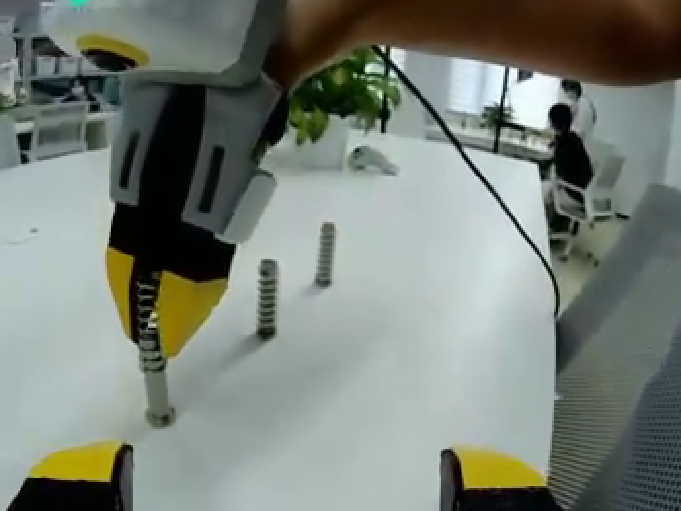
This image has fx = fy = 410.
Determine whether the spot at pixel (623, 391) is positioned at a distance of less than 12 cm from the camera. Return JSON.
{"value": false}

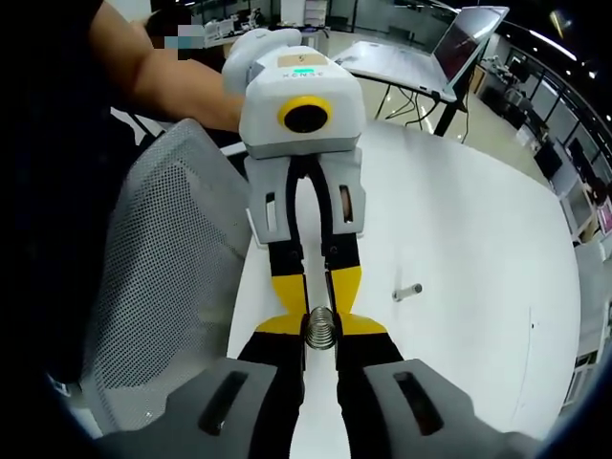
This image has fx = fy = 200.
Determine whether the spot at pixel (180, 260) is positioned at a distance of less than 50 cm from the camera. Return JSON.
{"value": true}

